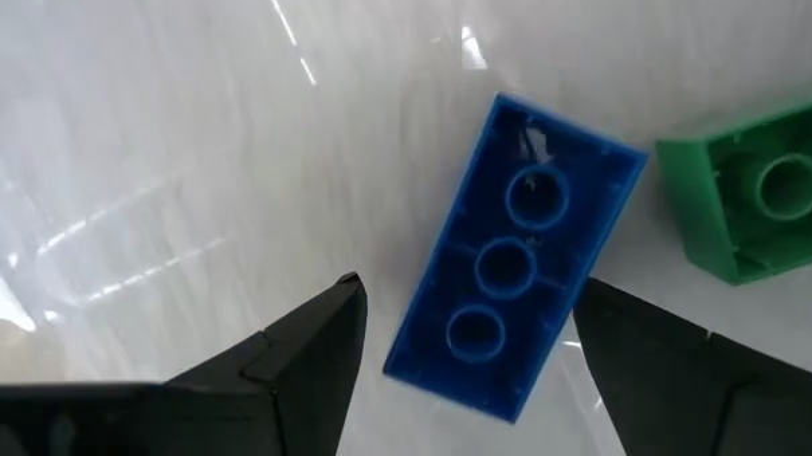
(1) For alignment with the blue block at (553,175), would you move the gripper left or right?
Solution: It's right for the blue block at (553,175).
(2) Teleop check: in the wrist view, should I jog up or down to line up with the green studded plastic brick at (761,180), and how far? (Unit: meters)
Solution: Target offset 0.034 metres up.
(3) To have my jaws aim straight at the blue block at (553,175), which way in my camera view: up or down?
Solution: Move up in the image.
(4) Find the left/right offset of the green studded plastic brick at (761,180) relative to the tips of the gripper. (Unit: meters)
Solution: It's 0.052 metres right.
